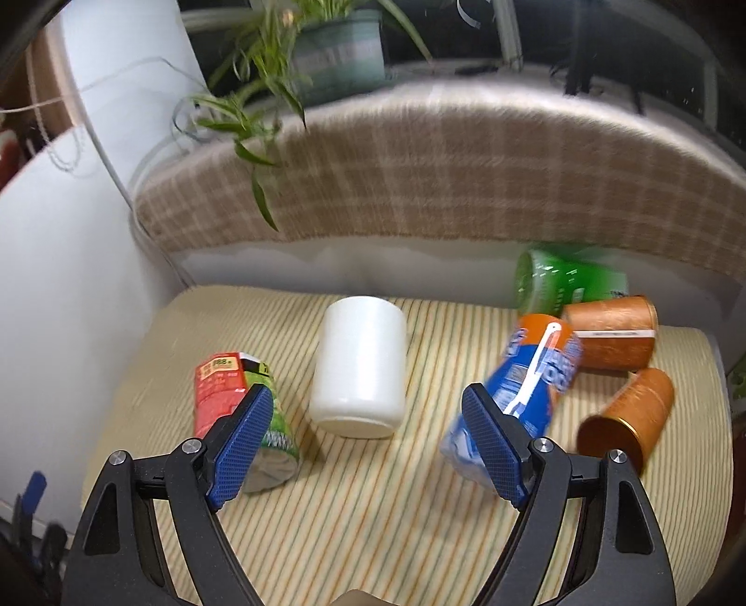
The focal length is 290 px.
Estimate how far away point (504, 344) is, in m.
0.248
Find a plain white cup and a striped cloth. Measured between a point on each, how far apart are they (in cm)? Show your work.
Plain white cup: at (361, 361), depth ≈ 19.4 cm
Striped cloth: at (382, 518), depth ≈ 17.5 cm
Gap in the image plane ≈ 12.4 cm
Depth gap = 19.4 − 17.5 = 1.9 cm
Straight-line distance = √(gap in the image plane² + depth gap²) = √(12.4² + 1.9²) = 12.5 cm
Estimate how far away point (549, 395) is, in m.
0.155
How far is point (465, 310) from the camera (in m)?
0.284
